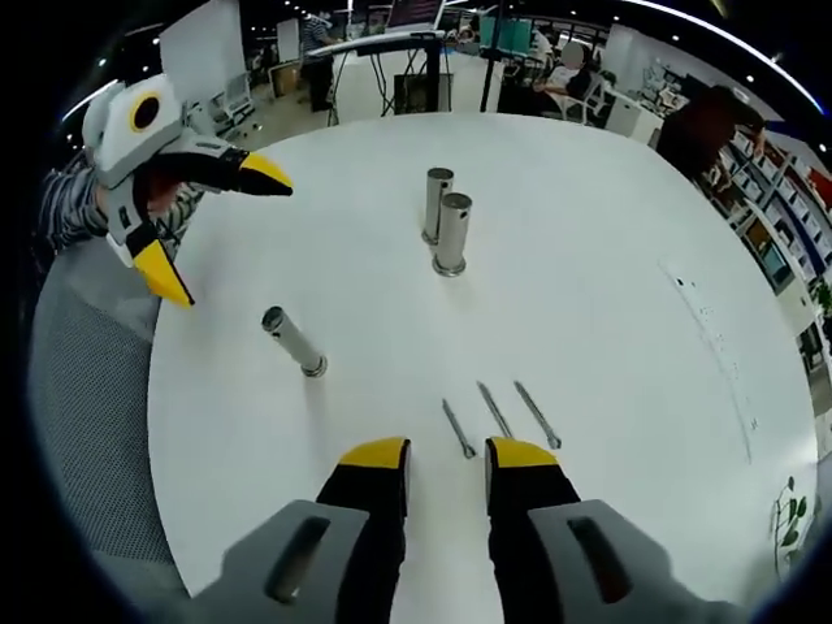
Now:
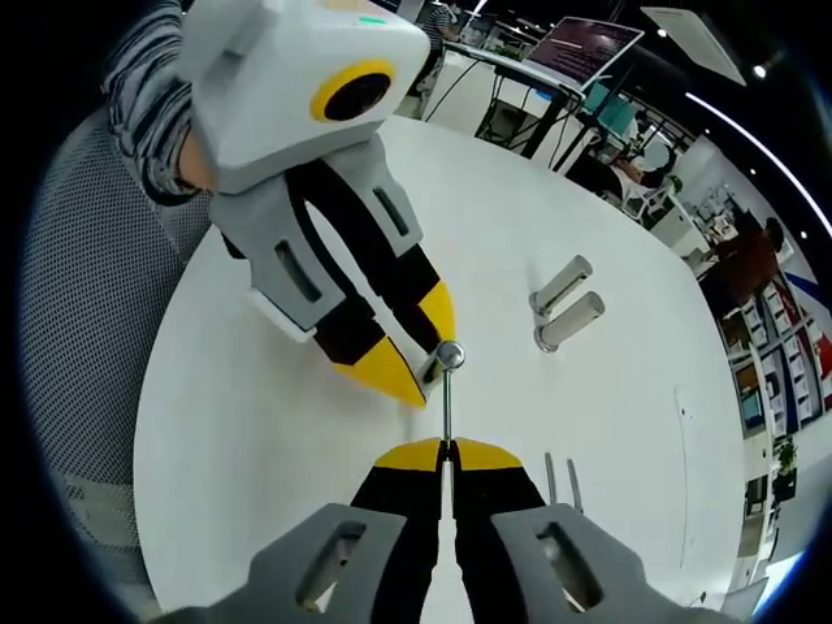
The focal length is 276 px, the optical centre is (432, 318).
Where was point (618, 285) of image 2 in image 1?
[540, 184]
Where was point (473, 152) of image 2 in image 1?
[355, 134]
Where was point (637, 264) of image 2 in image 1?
[568, 156]
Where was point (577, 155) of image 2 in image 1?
[498, 90]
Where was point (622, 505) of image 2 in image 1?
[627, 416]
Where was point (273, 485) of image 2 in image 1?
[231, 480]
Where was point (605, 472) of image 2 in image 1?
[582, 383]
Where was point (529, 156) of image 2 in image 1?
[434, 111]
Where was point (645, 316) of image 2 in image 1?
[590, 199]
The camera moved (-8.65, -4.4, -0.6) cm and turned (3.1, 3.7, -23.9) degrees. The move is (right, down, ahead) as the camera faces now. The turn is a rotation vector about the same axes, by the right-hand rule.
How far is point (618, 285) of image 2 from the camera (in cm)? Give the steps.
Match in image 1: (540, 184)
Lens distortion: too large to triangulate
Depth by eye ≈ 32.8 cm
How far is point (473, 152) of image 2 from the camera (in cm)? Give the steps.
Match in image 1: (355, 134)
Lens distortion: too large to triangulate
Depth by eye ≈ 37.7 cm
